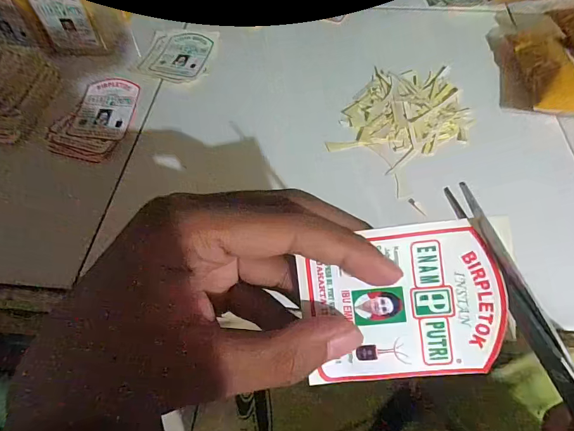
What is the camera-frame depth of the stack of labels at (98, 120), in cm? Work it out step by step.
Opposite edges: (133, 82), (64, 156)
Actual size parallel to the image plane ≈ 9.3 cm
Apparent size = √((133 − 64)² + (156 − 82)²) = 101 px
Focal length ≈ 360 px
Depth = focal length × actual size / apparent size = 360 × 9.3 / 101 = 33.1 cm
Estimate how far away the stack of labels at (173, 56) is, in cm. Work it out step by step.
Opposite edges: (137, 68), (218, 34)
Actual size parallel to the image plane ≈ 9.7 cm
Apparent size = √((218 − 137)² + (68 − 34)²) = 88 px
Depth = focal length × actual size / apparent size = 360 × 9.7 / 88 = 39.7 cm
